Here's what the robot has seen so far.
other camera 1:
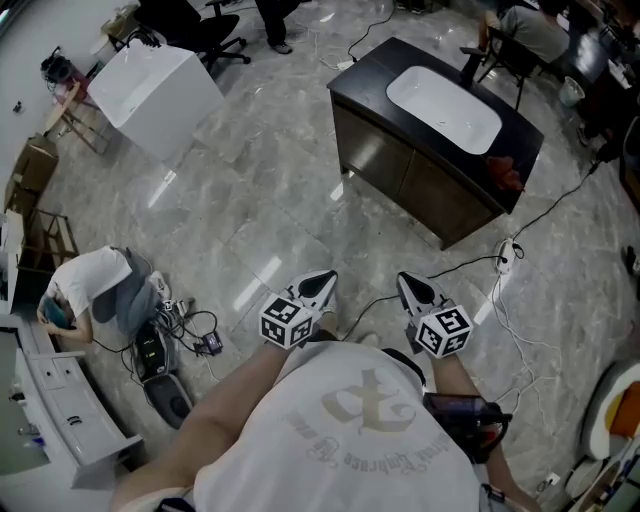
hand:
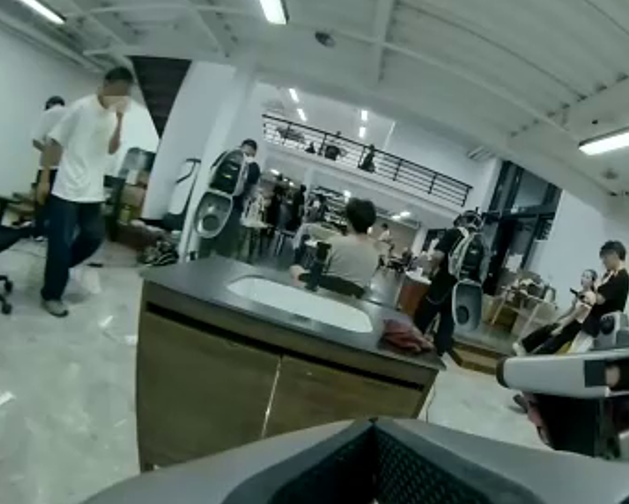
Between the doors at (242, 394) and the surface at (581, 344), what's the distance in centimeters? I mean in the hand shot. 275 cm
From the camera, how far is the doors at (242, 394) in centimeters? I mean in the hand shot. 67 cm
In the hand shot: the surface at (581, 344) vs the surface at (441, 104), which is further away The surface at (441, 104)
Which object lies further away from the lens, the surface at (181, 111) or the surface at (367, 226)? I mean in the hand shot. The surface at (181, 111)
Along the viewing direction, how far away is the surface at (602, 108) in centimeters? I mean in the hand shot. 157 cm
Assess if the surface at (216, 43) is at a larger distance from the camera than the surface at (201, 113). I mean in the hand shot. Nope
